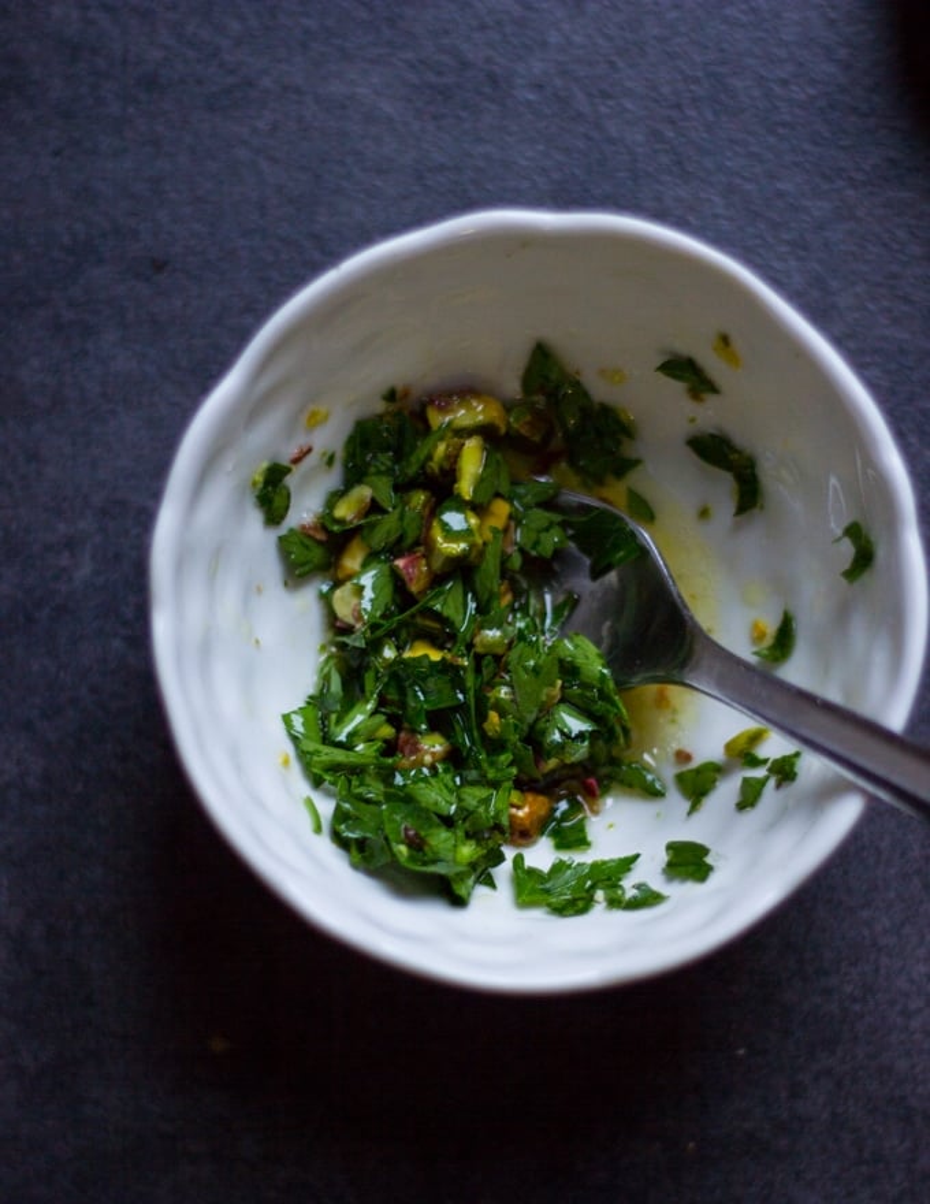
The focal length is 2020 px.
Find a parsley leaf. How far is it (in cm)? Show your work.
Position in the image: (580, 885)
Edges: (513, 881), (665, 896)
Size in pixels = √((665 − 513)² + (896 − 881)²) = 153 px
True size ≈ 2.2 cm
Depth = focal length × true size ÷ size in pixels = 2020 × 2.2 ÷ 153 = 29.0 cm
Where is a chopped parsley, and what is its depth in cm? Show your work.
Position in the image: (465, 639)
Edges: (461, 393), (469, 898)
Size in pixels = √((469 − 461)² + (898 − 393)²) = 505 px
True size ≈ 7.3 cm
Depth = focal length × true size ÷ size in pixels = 2020 × 7.3 ÷ 505 = 29.2 cm
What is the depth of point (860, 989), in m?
0.317
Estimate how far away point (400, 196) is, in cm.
32.5
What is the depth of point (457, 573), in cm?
29.4
